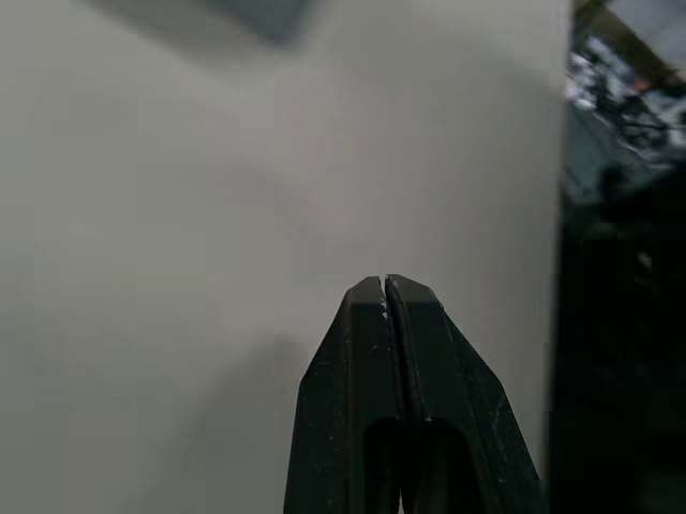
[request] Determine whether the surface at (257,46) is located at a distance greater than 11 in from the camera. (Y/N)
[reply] N
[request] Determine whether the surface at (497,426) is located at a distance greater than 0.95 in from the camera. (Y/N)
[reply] Y
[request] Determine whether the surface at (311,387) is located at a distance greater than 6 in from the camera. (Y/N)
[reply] N
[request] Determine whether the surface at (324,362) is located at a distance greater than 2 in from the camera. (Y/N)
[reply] Y
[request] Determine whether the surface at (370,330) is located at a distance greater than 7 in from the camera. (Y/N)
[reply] N
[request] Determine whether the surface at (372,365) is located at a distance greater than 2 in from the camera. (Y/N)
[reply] Y
